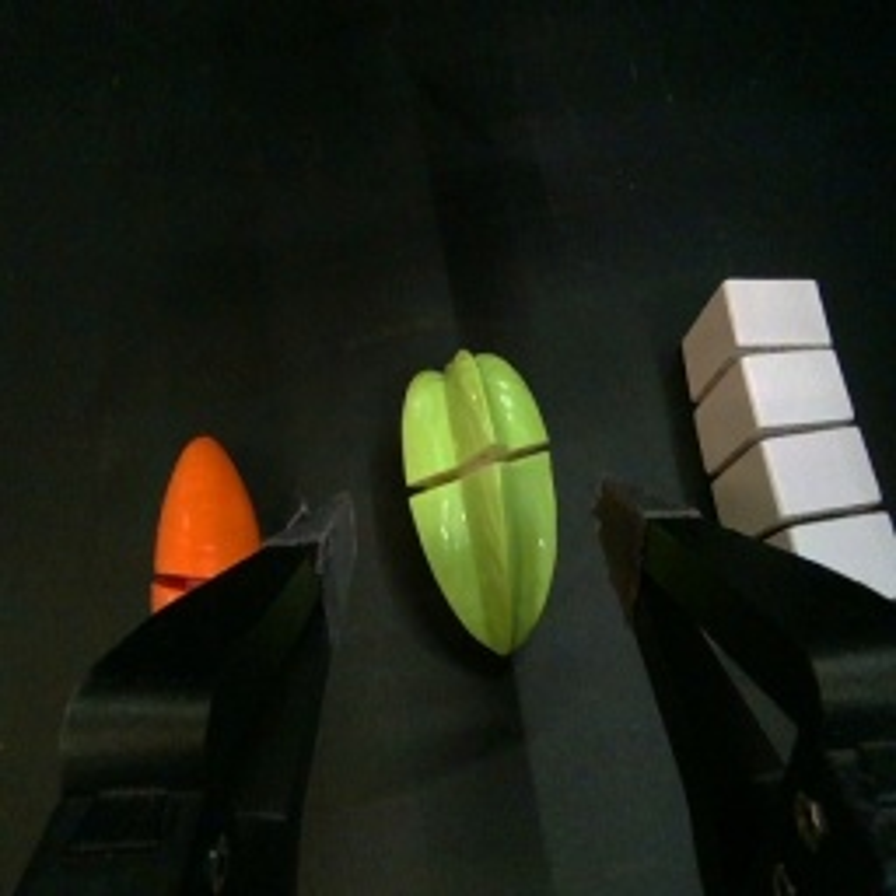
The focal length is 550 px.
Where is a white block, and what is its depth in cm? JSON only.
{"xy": [782, 421], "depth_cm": 18.1}
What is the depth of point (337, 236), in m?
0.237
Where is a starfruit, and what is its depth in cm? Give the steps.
Position in the image: (488, 498)
Endpoints: (412, 511), (554, 495)
Span in the image = sqrt((554 - 412)**2 + (511 - 495)**2) = 143 px
Actual span ~ 4.6 cm
Depth = focal length * actual span / span in the image = 550 * 4.6 / 143 = 17.7 cm
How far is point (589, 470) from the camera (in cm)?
21.2
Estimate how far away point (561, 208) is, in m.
0.249
